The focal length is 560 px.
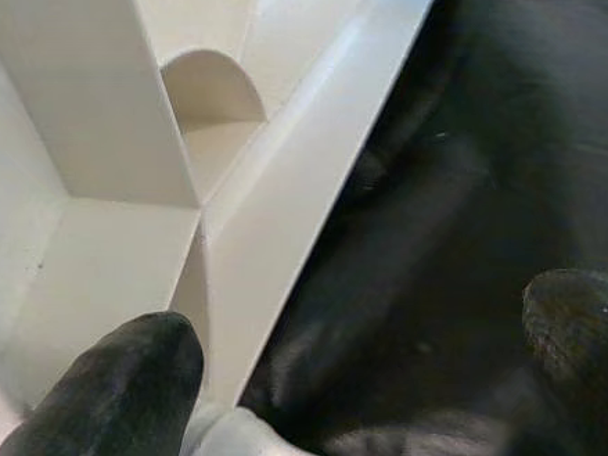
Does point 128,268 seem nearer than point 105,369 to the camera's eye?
No

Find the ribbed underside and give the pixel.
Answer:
(76, 132)

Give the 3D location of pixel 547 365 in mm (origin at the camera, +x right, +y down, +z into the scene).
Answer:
(42, 24, 95)

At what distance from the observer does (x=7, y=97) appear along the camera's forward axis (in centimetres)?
11.2

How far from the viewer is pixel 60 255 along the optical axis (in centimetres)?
10.9

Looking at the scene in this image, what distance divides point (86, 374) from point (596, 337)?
0.071 m

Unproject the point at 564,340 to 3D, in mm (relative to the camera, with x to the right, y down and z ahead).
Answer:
(42, 18, 88)

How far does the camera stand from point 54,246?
11.0cm

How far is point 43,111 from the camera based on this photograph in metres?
0.114

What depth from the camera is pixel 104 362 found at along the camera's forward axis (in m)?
0.074

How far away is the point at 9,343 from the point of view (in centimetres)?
9.8

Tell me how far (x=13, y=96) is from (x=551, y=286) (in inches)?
4.26

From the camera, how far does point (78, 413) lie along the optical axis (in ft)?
0.211

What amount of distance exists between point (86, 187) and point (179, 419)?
0.171ft

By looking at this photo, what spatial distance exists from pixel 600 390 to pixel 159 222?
0.087 metres

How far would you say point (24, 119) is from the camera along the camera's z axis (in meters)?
0.115
